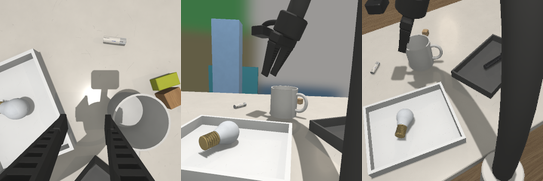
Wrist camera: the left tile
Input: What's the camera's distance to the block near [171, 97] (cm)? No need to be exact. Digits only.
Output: 18
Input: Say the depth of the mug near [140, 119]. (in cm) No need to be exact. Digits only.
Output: 22
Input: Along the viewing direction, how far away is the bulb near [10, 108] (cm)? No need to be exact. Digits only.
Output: 20
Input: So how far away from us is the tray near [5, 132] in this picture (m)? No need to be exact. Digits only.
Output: 0.25
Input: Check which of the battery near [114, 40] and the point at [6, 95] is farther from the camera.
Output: point at [6, 95]
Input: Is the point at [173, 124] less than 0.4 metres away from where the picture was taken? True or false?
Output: True
